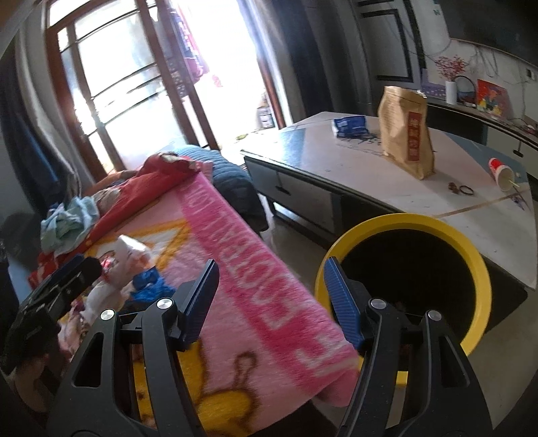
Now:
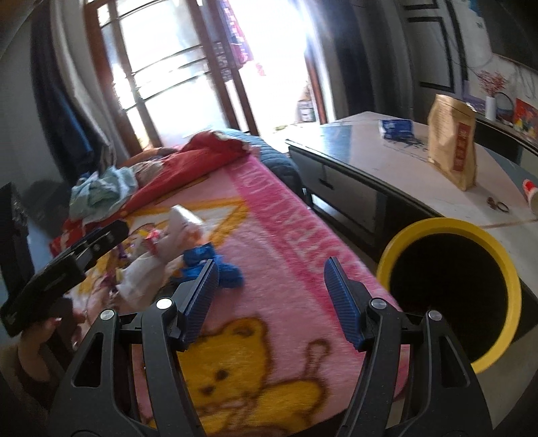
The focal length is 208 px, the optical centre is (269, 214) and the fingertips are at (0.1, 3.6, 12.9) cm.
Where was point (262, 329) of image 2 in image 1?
[198, 344]
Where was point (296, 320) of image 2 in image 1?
[226, 335]
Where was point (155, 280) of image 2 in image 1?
[111, 305]
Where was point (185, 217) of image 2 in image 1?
[129, 246]
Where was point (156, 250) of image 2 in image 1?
[109, 278]
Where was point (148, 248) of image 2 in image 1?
[102, 277]
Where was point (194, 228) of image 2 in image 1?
[138, 255]
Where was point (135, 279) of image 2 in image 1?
[95, 306]
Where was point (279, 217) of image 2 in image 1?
[215, 235]
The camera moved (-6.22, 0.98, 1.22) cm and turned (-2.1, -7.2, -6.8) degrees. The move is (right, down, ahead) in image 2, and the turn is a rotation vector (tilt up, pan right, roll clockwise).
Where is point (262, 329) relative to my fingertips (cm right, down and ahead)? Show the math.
Same point in image 1: (198, 344)
Lens distortion: too large to triangulate
Estimated depth ~ 18.6 cm
Right of the camera ~ -0.6 cm
Down from the camera ~ 11.6 cm
Offset = (right, down, depth) - fingertips = (-0.6, 11.6, 18.6) - (0.1, 3.6, 12.9) = (-0.7, 8.0, 5.7) cm
Between the fingers? no
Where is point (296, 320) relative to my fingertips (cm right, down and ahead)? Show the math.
Same point in image 1: (226, 335)
Lens distortion: too large to triangulate
Estimated depth ~ 18.6 cm
Right of the camera ~ 2.7 cm
Down from the camera ~ 10.6 cm
Offset = (right, down, depth) - fingertips = (2.7, 10.6, 18.6) - (0.1, 3.6, 12.9) = (2.6, 7.0, 5.7) cm
Between the fingers? no
